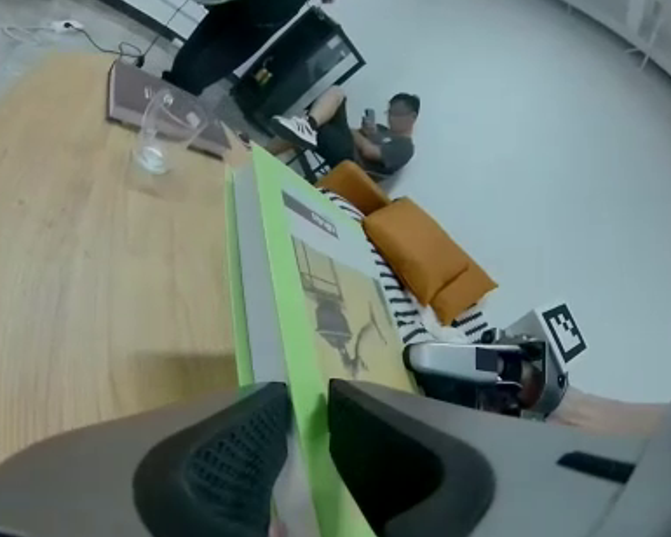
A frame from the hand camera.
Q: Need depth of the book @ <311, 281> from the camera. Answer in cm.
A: 13.5 centimeters
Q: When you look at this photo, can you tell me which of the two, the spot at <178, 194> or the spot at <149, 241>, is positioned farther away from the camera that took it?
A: The spot at <178, 194>
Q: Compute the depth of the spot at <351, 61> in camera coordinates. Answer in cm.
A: 187.8 centimeters
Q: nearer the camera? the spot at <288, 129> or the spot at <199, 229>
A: The spot at <199, 229>
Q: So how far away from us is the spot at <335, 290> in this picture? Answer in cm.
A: 14.7 centimeters
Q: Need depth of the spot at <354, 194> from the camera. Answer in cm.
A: 147.4 centimeters
